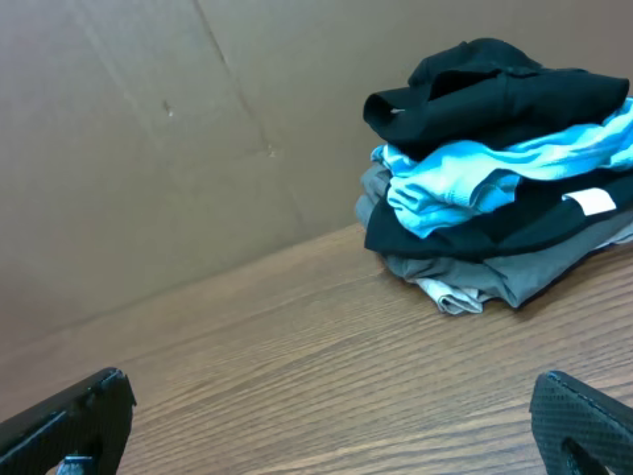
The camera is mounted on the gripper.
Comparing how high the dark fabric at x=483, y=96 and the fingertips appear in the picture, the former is higher.
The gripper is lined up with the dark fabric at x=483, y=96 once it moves 12.6 cm right and 2.8 cm up.
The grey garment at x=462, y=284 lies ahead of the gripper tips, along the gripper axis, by 24.8 cm.
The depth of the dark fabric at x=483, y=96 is 36.0 cm.
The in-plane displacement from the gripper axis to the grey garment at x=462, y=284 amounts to 11.2 cm right and 12.0 cm down.
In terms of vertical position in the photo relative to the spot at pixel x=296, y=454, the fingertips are further up.
